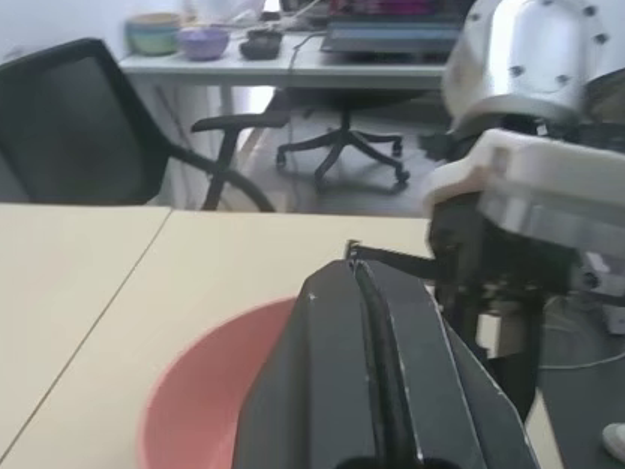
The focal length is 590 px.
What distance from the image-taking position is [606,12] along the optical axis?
272mm

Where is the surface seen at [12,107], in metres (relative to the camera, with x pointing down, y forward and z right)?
(-0.205, 0.952, -0.482)

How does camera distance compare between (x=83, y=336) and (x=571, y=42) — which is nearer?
(x=571, y=42)

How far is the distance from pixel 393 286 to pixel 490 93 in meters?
0.191

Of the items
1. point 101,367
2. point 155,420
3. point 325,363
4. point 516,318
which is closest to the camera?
point 325,363

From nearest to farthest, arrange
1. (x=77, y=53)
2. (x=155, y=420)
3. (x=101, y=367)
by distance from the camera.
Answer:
(x=155, y=420)
(x=101, y=367)
(x=77, y=53)

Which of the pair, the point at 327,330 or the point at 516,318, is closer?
the point at 327,330

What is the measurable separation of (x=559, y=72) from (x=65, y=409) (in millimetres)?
412

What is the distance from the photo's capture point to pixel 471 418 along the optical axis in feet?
0.207

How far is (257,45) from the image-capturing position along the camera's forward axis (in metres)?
1.382

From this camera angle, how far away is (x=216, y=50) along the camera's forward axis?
1389mm

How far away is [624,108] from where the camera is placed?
27.5 centimetres

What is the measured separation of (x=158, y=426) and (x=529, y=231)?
215 mm

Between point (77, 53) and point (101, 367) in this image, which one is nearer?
point (101, 367)

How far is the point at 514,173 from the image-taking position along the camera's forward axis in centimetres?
18.3

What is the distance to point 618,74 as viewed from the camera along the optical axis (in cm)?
25.8

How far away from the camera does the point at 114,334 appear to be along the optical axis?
53.0 centimetres

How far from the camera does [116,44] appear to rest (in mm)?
1324

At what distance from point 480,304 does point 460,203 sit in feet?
0.135

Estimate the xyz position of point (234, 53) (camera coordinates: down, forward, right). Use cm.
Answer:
(-43.7, 143.5, -18.8)

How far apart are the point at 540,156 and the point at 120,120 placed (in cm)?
111.5

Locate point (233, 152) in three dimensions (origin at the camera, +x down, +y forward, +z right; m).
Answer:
(-0.177, 1.281, -0.171)

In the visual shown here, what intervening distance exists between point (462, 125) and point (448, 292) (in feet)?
0.256
